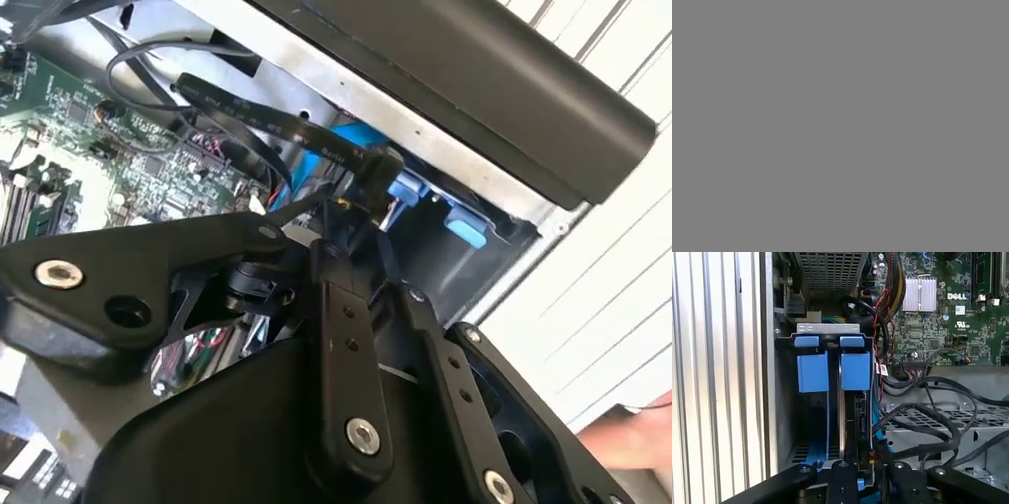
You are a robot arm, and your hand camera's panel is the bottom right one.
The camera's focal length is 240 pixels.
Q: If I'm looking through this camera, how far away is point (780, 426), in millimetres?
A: 182
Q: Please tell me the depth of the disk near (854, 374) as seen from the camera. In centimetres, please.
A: 17
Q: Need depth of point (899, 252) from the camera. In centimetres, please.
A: 30
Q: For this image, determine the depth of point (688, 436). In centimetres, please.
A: 31
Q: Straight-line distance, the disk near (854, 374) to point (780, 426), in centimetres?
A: 7
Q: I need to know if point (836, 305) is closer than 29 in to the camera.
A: Yes.
